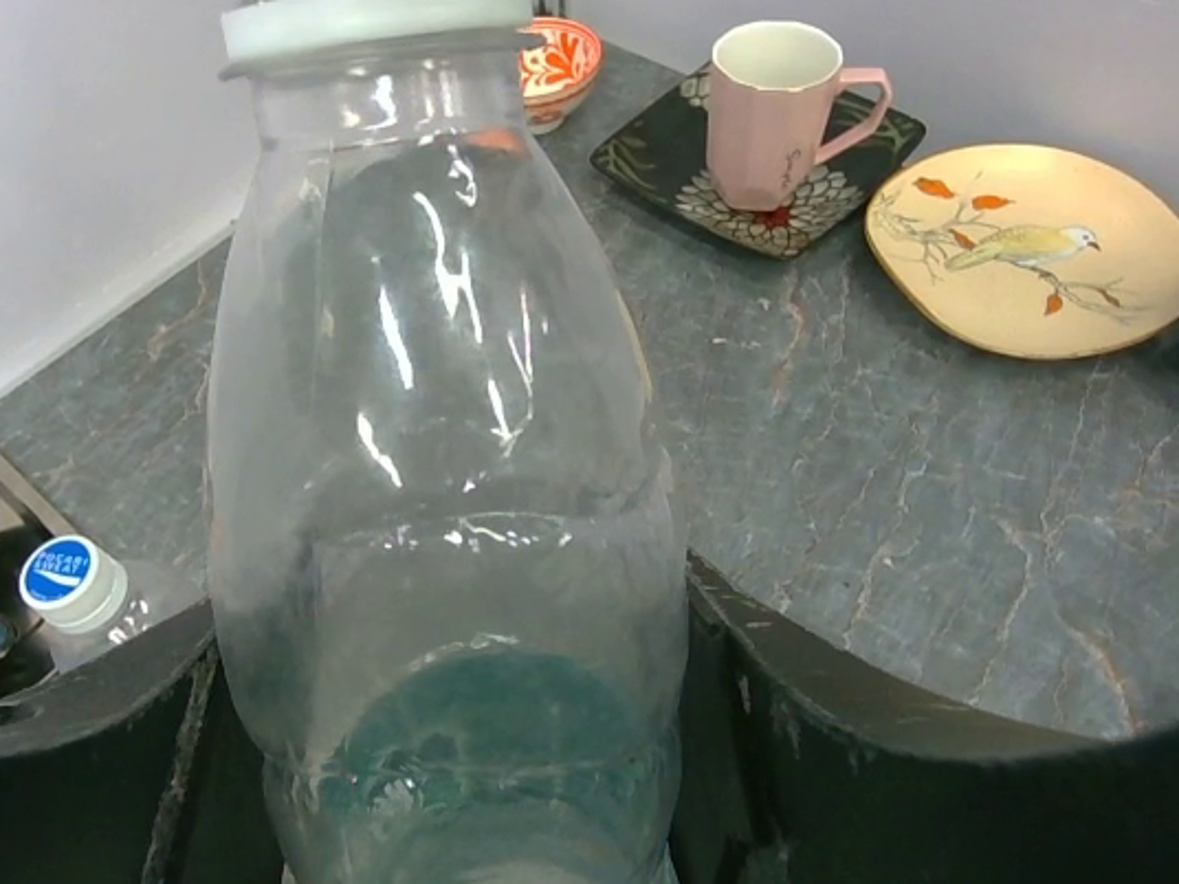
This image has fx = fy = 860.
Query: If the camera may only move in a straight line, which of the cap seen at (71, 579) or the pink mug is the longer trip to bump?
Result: the pink mug
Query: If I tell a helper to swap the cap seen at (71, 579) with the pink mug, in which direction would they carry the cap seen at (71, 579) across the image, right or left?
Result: right
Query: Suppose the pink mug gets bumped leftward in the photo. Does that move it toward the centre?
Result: yes
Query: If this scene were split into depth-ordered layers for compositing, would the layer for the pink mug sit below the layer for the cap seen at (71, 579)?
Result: yes
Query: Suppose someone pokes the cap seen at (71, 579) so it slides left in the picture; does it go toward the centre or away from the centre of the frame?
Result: away from the centre
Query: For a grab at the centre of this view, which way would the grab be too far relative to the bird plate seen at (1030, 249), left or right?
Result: left
